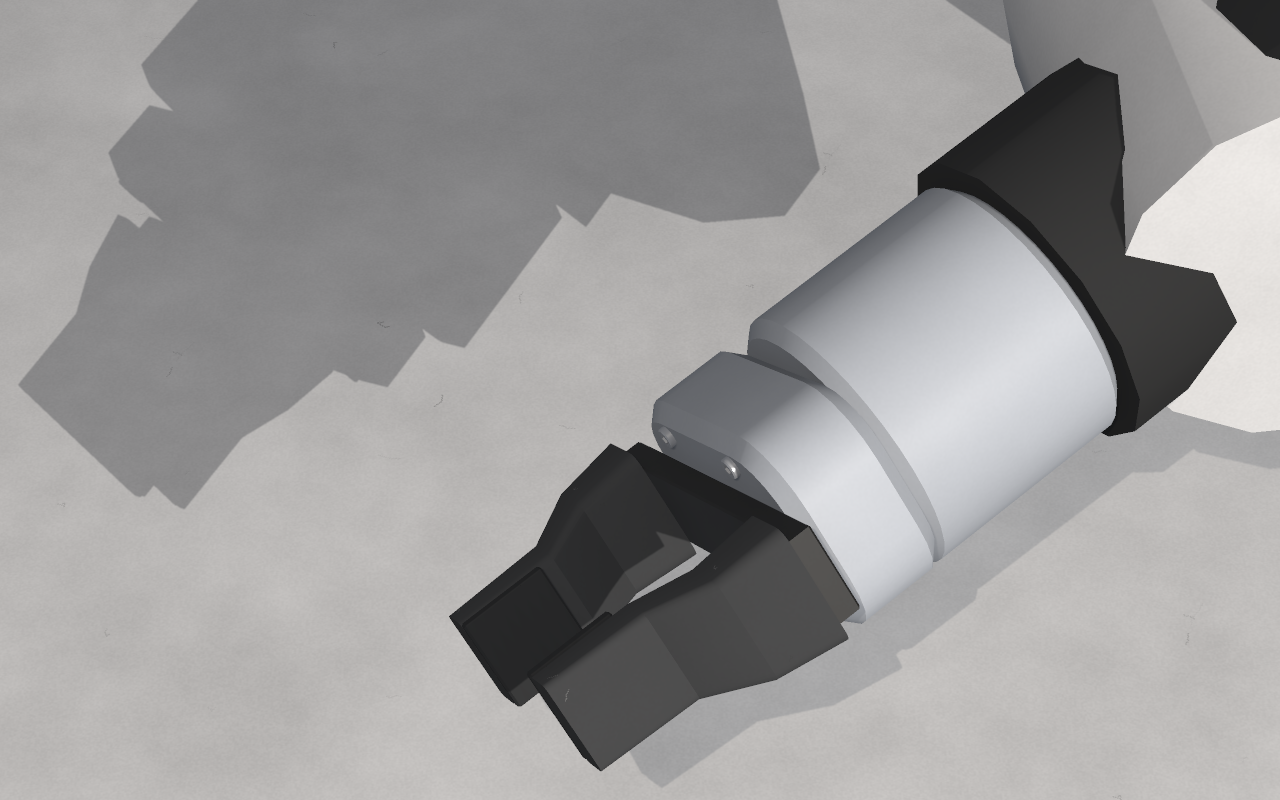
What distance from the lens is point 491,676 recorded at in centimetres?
67.3

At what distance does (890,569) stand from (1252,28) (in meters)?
0.134

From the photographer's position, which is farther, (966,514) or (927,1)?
(927,1)

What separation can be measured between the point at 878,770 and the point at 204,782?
6.51 inches

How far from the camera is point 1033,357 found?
641 millimetres

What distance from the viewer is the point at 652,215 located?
912 millimetres

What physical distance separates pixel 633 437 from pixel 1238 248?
0.791 feet

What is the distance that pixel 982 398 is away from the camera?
25.11 inches

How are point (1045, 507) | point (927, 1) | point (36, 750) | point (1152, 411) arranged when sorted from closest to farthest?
point (1152, 411) → point (36, 750) → point (1045, 507) → point (927, 1)

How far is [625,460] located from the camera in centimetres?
68.1

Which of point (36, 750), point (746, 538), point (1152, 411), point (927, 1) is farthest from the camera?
point (927, 1)

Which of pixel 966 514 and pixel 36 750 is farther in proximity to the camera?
pixel 36 750

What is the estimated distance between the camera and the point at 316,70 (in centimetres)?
96.2

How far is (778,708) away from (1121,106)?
19.7cm

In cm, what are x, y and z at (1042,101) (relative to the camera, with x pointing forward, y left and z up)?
(66.5, -8.6, 6.4)

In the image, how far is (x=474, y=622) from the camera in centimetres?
66.0

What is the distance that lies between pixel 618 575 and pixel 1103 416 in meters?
0.111

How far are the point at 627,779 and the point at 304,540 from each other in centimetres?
11.8

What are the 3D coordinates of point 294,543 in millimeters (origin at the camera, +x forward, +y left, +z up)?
(819, 91, -38)

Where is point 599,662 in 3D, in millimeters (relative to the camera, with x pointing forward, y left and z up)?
(617, 8, -52)

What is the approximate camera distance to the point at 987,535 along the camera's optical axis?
818mm

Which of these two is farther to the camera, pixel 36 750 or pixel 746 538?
pixel 36 750

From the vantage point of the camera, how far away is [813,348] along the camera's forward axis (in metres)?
0.639
